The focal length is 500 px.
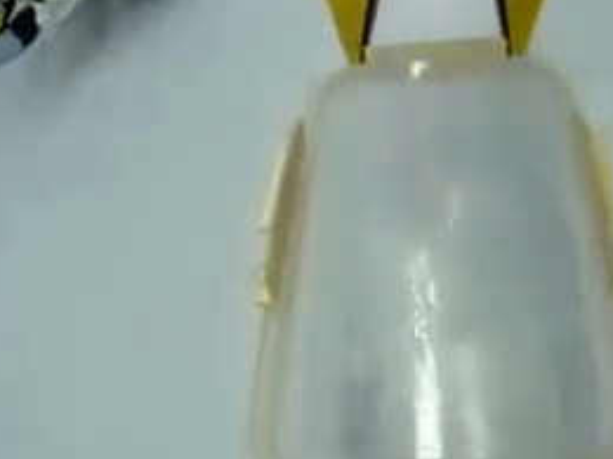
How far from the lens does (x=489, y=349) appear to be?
6.90 inches

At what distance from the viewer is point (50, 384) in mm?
305

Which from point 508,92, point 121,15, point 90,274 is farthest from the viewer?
point 121,15

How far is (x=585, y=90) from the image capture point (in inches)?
11.43

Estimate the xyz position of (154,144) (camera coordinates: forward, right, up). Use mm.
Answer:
(395, -127, 69)

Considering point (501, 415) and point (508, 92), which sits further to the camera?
point (508, 92)

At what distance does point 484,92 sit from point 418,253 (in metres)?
0.086

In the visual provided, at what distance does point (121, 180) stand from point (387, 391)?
29.4 centimetres

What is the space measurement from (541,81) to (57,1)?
0.880 metres

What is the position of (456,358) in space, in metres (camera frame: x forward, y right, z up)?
(0.178, 0.055, -0.049)

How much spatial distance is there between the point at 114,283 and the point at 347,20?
230 mm

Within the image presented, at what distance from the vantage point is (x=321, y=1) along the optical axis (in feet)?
1.451

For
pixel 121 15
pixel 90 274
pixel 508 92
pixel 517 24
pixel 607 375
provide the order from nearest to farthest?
pixel 607 375, pixel 517 24, pixel 508 92, pixel 90 274, pixel 121 15

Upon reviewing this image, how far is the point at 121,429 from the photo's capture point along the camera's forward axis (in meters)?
0.267

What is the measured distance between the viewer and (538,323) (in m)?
0.173

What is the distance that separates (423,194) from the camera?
0.216 meters

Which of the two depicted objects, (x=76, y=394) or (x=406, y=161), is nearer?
(x=406, y=161)

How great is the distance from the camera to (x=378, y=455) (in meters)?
0.167

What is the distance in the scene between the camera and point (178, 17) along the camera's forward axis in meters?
0.522

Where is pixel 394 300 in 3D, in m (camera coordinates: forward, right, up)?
(0.197, 0.035, -0.028)

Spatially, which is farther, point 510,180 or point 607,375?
point 510,180
